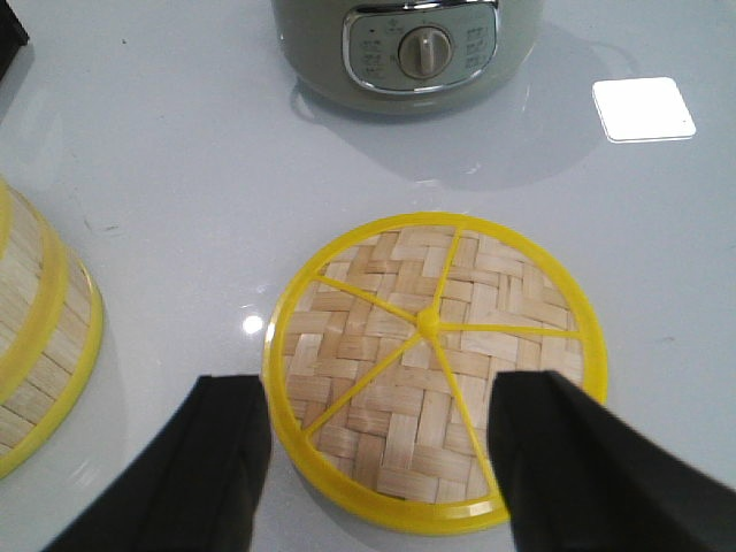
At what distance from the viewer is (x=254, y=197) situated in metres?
0.48

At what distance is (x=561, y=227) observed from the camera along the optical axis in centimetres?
44.0

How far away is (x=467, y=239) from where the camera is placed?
1.337ft

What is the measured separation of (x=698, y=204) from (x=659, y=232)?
0.148 feet

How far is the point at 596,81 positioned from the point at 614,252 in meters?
0.20

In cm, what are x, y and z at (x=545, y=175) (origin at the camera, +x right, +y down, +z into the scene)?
(15.0, -7.3, 47.1)

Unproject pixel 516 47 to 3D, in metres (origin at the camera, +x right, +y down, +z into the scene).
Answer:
(0.129, -0.181, 0.481)

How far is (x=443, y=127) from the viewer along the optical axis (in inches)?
20.17

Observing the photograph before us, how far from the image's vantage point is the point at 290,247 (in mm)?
447

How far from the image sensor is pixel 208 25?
629mm

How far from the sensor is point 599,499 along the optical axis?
3.08 inches

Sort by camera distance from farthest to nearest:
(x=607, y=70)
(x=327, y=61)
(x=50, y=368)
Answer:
(x=607, y=70), (x=327, y=61), (x=50, y=368)

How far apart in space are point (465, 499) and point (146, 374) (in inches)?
8.92

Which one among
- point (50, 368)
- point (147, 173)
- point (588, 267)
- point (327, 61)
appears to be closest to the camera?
point (50, 368)

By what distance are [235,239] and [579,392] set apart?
38.5 cm

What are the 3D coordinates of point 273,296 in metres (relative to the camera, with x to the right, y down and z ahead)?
(-0.068, 0.025, 0.423)

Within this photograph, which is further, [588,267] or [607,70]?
[607,70]

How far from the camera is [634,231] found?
1.418ft

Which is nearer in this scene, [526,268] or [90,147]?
[526,268]

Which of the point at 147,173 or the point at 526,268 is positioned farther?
the point at 147,173

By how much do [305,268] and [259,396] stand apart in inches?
12.06

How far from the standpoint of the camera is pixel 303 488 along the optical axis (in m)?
0.34

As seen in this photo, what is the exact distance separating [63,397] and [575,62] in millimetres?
519
